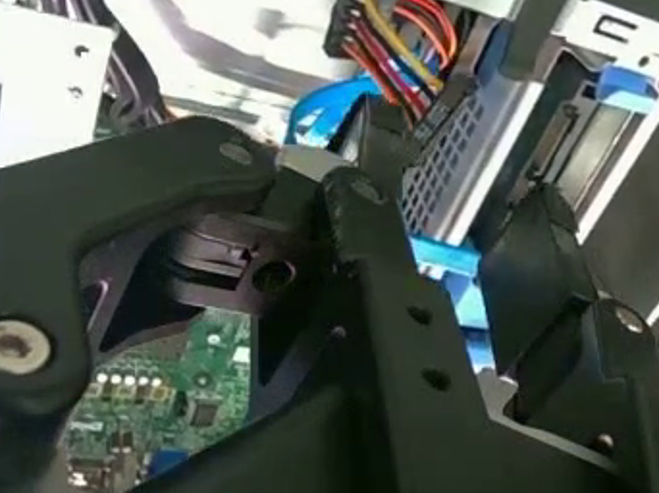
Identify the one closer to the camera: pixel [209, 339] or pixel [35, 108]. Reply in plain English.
Comparing how far pixel [209, 339] and pixel [35, 108] are from the camera, the nearer is pixel [35, 108].
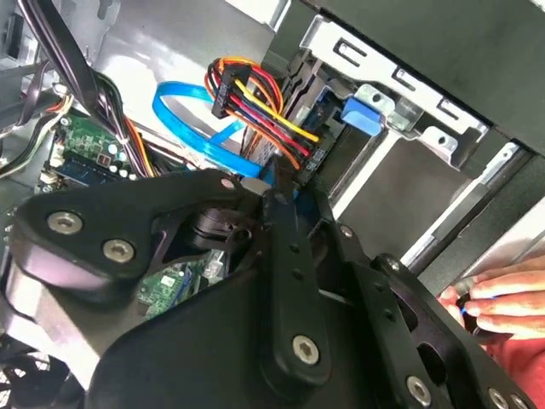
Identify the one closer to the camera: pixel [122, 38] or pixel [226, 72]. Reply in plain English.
Comparing how far pixel [122, 38] and pixel [226, 72] are from the camera, the nearer is pixel [226, 72].
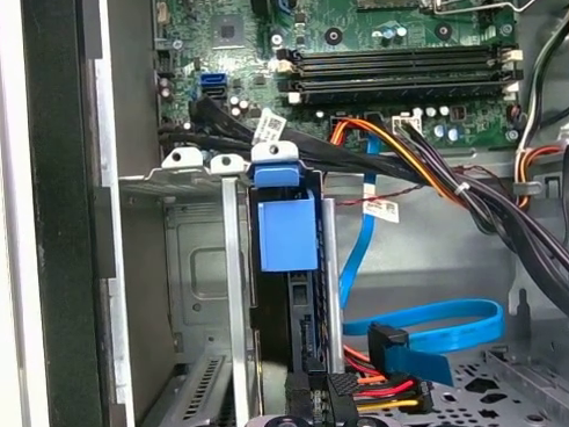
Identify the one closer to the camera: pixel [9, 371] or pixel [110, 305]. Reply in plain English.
Comparing how far pixel [9, 371] and pixel [110, 305] are from the camera, the nearer is pixel [110, 305].
